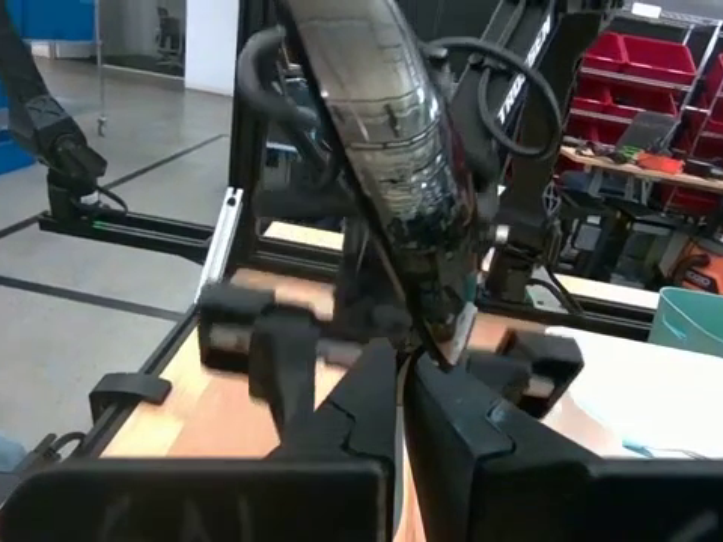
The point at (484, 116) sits 35.4 cm from the camera.
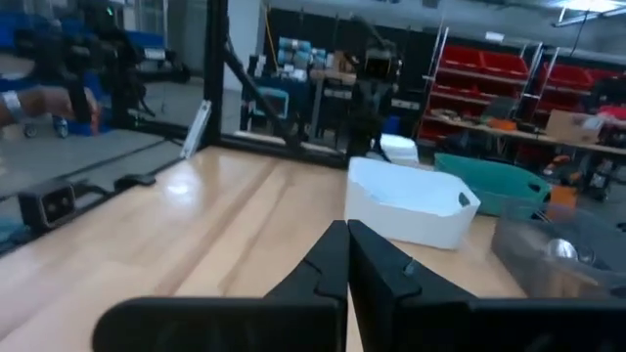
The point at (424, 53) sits 374.0 cm from the camera.
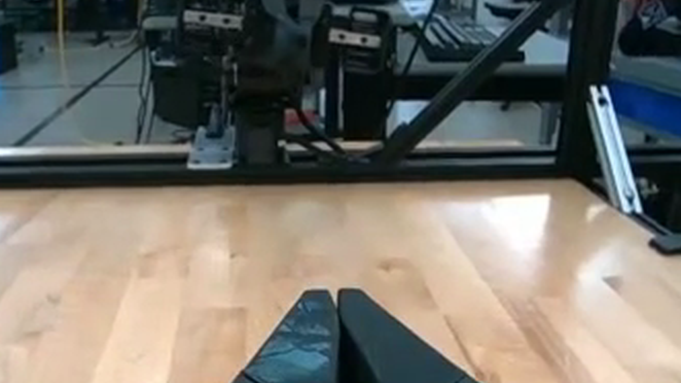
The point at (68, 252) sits 57.1 cm from the camera.
